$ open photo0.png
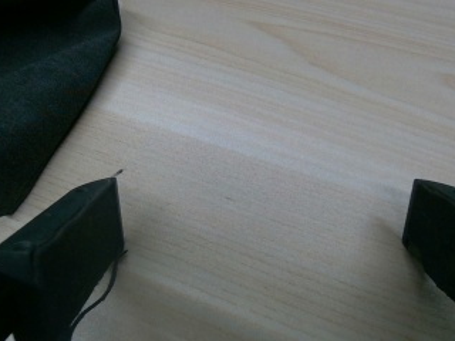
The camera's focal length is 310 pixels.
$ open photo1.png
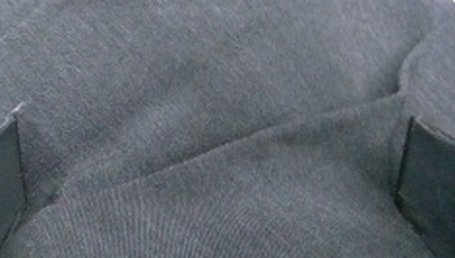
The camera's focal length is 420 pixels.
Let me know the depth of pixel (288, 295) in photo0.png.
around 10.1 centimetres
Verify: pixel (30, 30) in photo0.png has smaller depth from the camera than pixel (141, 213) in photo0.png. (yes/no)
no
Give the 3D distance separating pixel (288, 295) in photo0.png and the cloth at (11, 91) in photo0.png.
around 14.2 centimetres
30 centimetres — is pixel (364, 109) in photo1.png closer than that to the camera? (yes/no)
yes
